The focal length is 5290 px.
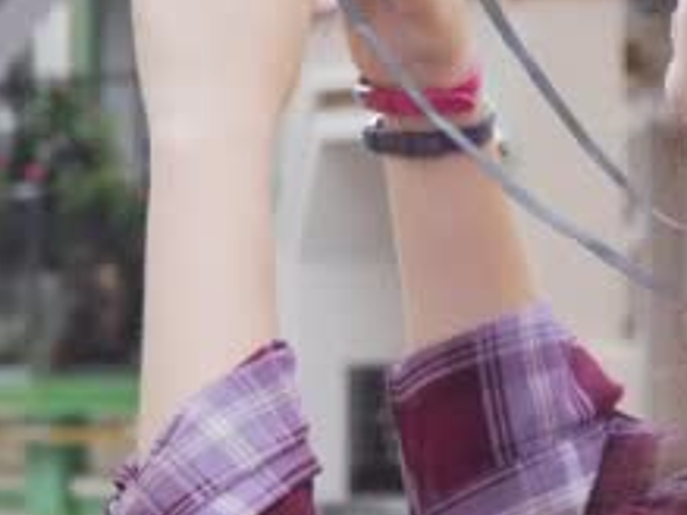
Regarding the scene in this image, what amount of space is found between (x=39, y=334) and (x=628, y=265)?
24.9m

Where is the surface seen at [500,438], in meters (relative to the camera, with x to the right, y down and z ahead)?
(0.10, 0.12, 3.49)

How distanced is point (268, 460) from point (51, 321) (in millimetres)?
24863

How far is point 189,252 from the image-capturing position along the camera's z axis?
2974 millimetres

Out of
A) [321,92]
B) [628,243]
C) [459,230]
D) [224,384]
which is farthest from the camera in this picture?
[321,92]

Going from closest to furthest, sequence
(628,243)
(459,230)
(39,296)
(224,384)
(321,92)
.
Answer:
(224,384), (459,230), (628,243), (321,92), (39,296)

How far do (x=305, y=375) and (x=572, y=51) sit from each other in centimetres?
571

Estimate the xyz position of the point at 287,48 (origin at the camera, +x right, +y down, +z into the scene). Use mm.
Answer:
(-33, -121, 3065)

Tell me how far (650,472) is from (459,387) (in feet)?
0.50

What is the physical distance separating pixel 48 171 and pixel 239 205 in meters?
24.8

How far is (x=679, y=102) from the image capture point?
309cm

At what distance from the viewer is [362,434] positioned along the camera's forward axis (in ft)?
73.9

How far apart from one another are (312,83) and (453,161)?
18.8 meters

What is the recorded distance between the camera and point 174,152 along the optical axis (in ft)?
9.89

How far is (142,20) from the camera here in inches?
121

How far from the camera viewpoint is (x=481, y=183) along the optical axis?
11.7 ft

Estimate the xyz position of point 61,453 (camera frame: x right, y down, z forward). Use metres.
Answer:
(-1.54, 1.07, 28.98)

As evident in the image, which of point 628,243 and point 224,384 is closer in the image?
point 224,384

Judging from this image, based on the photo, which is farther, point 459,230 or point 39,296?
point 39,296

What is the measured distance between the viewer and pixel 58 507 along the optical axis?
2920 cm

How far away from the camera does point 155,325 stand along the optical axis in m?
2.98

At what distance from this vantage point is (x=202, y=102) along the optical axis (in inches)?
119
